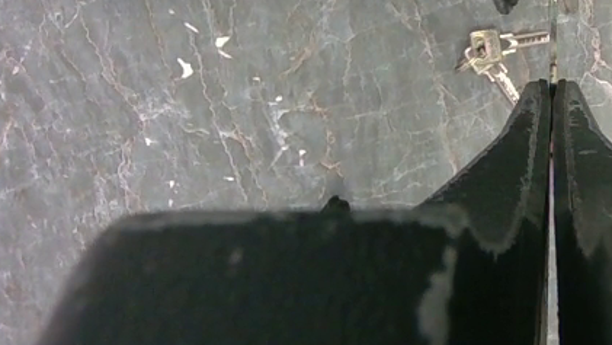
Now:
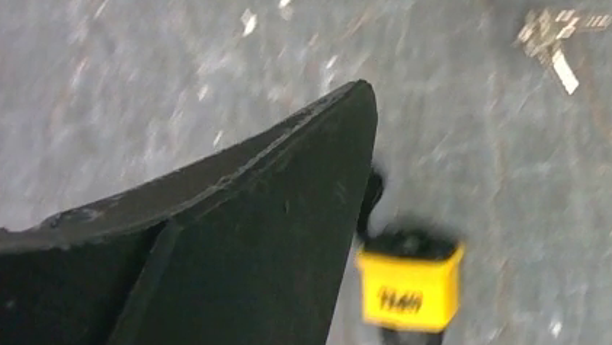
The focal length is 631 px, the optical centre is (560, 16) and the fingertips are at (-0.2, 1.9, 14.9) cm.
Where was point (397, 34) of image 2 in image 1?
[342, 65]
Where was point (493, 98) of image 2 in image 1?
[445, 117]
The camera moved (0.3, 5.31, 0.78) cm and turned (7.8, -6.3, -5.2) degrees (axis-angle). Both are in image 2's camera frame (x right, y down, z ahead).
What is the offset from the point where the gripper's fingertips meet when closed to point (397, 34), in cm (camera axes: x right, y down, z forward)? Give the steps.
In image 1: (342, 65)
Lens distortion: small
Corrected for the turn = (342, 65) rotated by (-7.8, 6.3, 5.2) degrees = (407, 133)
Shift in y = 133 - 34 = 99 px
Pixels from centre = 133 - 16 = 117 px
Depth = (focal length * move down - pixels from centre * move ahead) / shift = (631 * 5.31 - 117 * 0.78) / 99 = (3350.61 - 91.26) / 99 = 3259.35 / 99 = 32.9 cm
Right of the camera = (x - centre x) * depth / focal length = (397 - 560) * 32.9 / 631 = -8.5 cm
Down from the camera = (y - centre y) * depth / focal length = (34 - 16) * 32.9 / 631 = 0.9 cm
Offset = (right, down, depth) - fingertips = (-8.5, 0.9, 32.9) - (-0.2, 1.9, 14.9) = (-8.3, -1.0, 18.0) cm
Would the fingertips close on that exact spot? no
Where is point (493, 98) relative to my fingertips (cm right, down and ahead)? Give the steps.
In image 1: (445, 117)
Lens distortion: small
Corrected for the turn = (445, 117) rotated by (-7.8, 6.3, 5.2) degrees = (500, 197)
Shift in y = 197 - 98 = 99 px
Pixels from centre = 197 - 16 = 181 px
Depth = (focal length * move down - pixels from centre * move ahead) / shift = (631 * 5.31 - 181 * 0.78) / 99 = (3350.61 - 141.18) / 99 = 3209.43 / 99 = 32.4 cm
Right of the camera = (x - centre x) * depth / focal length = (493 - 560) * 32.4 / 631 = -3.4 cm
Down from the camera = (y - centre y) * depth / focal length = (98 - 16) * 32.4 / 631 = 4.2 cm
Offset = (right, down, depth) - fingertips = (-3.4, 4.2, 32.4) - (-0.2, 1.9, 14.9) = (-3.2, 2.3, 17.5) cm
Would the fingertips close on that exact spot? no
